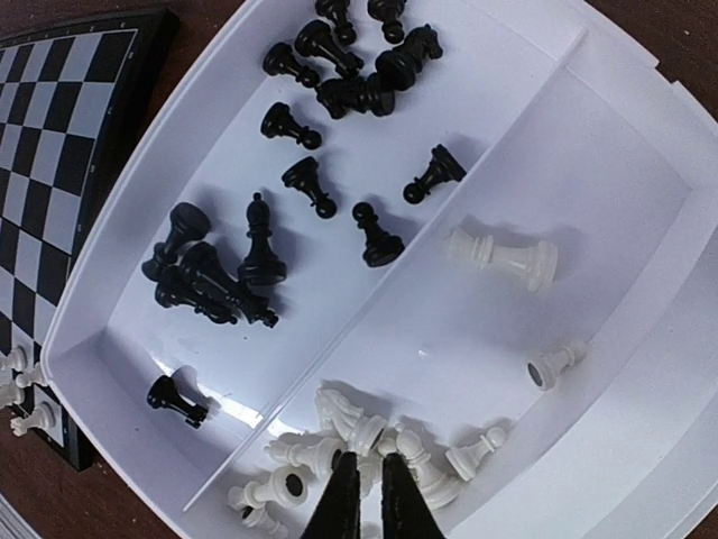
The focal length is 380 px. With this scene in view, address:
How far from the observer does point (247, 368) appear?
15.8cm

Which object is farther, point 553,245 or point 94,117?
point 94,117

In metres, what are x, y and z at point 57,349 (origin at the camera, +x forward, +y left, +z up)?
(0.146, 0.155, -0.042)

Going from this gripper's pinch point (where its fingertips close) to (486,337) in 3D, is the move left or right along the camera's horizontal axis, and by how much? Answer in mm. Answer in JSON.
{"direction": "right", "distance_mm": 45}

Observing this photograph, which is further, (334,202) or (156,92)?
(156,92)

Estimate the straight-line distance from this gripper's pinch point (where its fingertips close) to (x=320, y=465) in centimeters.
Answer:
5.7

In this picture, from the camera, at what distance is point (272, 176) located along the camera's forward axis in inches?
6.03

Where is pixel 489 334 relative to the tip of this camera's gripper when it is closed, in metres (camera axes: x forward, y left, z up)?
(0.048, -0.047, 0.029)

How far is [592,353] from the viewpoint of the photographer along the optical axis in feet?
0.412

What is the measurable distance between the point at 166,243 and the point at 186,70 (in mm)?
92

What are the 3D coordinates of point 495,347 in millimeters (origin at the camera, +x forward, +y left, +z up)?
(140, -51, -31)

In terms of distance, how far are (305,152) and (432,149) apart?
52 millimetres

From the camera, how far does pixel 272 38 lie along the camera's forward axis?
13.6cm

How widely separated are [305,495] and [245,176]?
5.63 inches

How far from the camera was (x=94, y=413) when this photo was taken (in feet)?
0.475

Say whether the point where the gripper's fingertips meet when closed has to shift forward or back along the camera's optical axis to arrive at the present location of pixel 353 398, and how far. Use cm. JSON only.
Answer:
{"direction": "forward", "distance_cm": 5.8}

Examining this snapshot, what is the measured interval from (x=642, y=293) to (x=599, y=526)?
115 millimetres

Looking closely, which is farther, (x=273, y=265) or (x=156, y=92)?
(x=156, y=92)

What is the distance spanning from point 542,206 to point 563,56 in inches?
2.46

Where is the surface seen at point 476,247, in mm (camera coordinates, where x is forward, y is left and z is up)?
(140, -42, 7)

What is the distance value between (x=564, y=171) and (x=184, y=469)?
222 millimetres

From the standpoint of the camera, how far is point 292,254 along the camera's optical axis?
0.153m

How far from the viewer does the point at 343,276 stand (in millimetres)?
149

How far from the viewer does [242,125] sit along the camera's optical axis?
0.509ft

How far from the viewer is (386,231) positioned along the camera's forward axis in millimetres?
139
